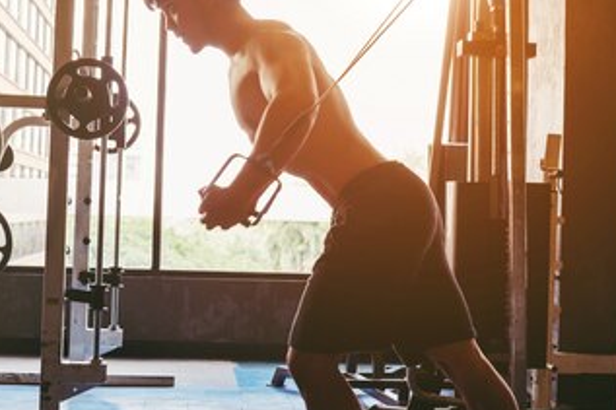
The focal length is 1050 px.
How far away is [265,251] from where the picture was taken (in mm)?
6122

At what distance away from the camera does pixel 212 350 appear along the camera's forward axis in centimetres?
602

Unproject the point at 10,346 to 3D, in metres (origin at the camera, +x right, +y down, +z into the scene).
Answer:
(-1.68, 0.80, 5.95)

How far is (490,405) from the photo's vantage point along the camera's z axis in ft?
7.53

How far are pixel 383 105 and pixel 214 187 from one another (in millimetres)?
3842

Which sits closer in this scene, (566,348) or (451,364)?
(451,364)

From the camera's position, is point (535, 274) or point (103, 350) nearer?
point (535, 274)

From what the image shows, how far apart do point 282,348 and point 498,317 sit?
260cm

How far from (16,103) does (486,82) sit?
1827 millimetres

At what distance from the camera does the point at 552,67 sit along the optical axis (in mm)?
4736

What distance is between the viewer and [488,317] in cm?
363

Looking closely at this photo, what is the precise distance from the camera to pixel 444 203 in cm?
371

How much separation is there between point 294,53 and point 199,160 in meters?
3.88

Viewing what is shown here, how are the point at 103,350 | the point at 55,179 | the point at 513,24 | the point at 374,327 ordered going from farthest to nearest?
the point at 103,350, the point at 55,179, the point at 513,24, the point at 374,327

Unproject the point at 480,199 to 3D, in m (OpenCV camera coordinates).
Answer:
(0.58, -0.02, 3.55)

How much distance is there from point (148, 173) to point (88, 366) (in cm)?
206

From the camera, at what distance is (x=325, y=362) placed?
7.24ft

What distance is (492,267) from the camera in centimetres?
359

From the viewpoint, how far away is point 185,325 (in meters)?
5.98

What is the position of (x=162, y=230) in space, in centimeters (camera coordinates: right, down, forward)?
(-83, 14, 596)

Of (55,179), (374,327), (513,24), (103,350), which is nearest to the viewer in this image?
(374,327)

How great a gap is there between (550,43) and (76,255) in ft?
7.53

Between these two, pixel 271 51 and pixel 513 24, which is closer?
pixel 271 51
